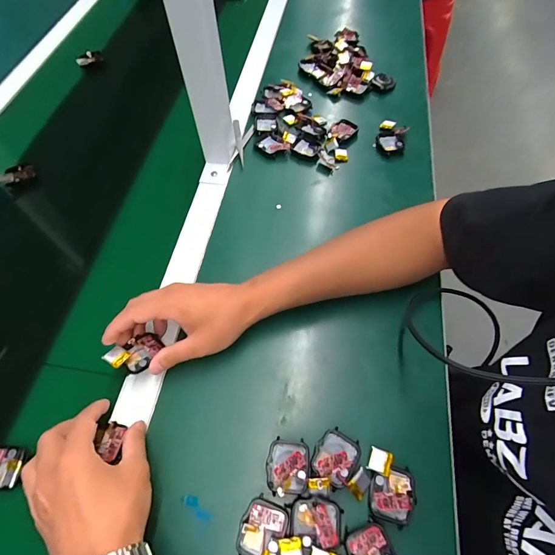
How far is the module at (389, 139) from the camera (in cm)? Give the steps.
Edge pixels: (394, 121), (386, 155)
True size ≈ 5.5 cm
Apparent size = √((394 - 386)² + (155 - 121)²) = 35 px
Focal length ≈ 350 px
Distance = focal length · true size / apparent size = 350 · 5.5 / 35 = 55.0 cm
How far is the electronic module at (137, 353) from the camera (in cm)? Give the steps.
Edge pixels: (110, 365), (161, 340)
True size ≈ 5.9 cm
Apparent size = √((161 - 110)² + (365 - 340)²) = 57 px
Distance = focal length · true size / apparent size = 350 · 5.9 / 57 = 36.2 cm
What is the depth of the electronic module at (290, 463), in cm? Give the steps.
Edge pixels: (278, 437), (278, 494)
True size ≈ 5.3 cm
Apparent size = 494 - 437 = 57 px
Distance = focal length · true size / apparent size = 350 · 5.3 / 57 = 32.5 cm
